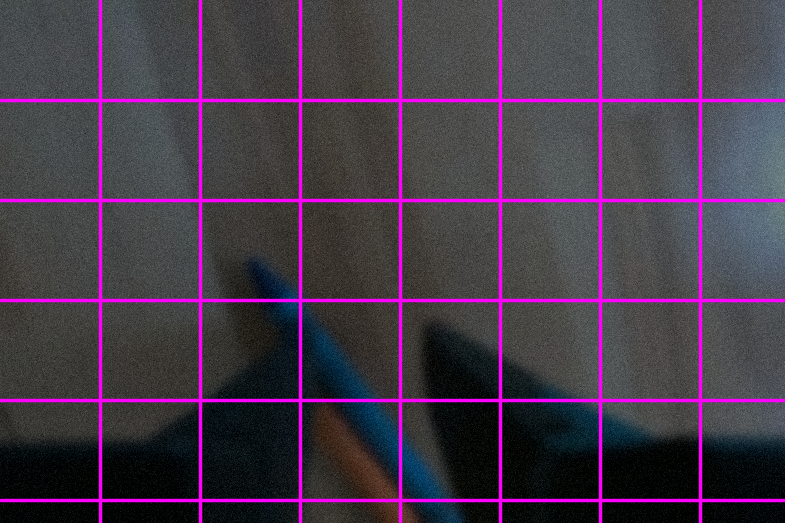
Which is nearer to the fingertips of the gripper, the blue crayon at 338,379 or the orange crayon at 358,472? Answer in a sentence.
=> The fingertips lie closer to one of the blue crayon at 338,379 and the orange crayon at 358,472: the blue crayon.
